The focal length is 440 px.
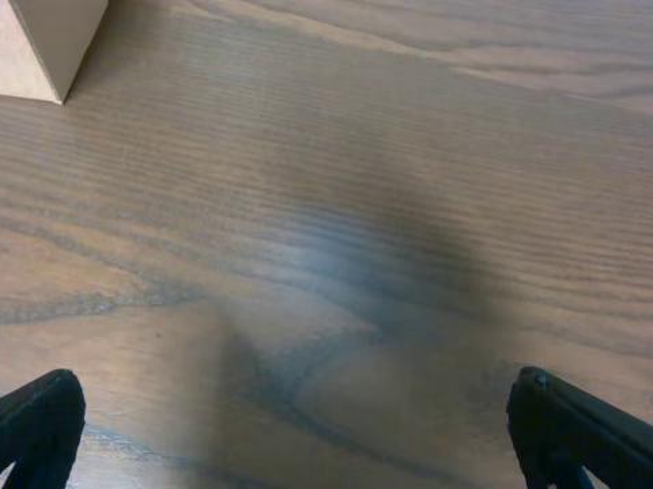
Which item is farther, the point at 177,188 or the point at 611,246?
the point at 611,246

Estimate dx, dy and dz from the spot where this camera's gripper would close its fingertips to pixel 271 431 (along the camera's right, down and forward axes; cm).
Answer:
(-1.3, 3.7, 7.3)

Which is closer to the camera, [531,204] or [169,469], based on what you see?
[169,469]

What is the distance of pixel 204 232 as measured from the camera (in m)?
0.20

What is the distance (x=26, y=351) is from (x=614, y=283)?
0.877ft

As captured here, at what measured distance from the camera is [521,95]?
0.918 ft

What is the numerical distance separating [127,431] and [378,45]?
0.833ft

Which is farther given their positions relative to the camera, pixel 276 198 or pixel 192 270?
pixel 276 198

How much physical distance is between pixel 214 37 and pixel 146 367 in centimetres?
19.6

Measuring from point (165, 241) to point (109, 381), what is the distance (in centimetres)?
6.3

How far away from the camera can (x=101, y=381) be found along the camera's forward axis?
164 mm

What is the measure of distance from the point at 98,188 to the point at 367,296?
13.6 centimetres

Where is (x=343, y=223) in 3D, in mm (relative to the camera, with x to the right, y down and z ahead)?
(8, -10, 216)

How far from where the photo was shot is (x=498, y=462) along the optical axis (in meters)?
0.18

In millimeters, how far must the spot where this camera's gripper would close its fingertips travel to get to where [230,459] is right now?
85

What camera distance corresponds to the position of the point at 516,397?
94mm

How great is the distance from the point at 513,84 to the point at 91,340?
276mm

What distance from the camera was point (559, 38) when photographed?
1.031ft

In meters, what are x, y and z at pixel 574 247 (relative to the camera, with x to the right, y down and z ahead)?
(0.125, 0.002, 0.233)

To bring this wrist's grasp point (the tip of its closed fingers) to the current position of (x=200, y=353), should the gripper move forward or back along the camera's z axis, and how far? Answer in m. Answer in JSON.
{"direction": "forward", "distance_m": 0.081}

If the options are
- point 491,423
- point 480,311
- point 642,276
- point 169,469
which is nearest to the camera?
point 169,469

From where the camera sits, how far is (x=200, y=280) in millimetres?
190

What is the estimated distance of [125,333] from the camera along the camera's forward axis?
0.571ft

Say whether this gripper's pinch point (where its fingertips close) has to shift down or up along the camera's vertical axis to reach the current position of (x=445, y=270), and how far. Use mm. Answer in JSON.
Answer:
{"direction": "up", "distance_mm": 22}

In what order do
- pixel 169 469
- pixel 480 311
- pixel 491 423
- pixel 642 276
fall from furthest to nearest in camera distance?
pixel 642 276
pixel 480 311
pixel 491 423
pixel 169 469

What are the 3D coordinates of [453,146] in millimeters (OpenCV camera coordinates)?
(70, -55, 251)

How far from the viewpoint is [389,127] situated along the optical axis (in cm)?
25.0
